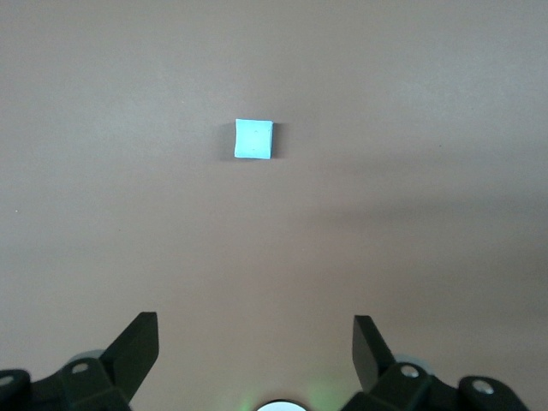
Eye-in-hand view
I'm about to grab the blue block. How wide is it?
Maybe 5.8 centimeters.
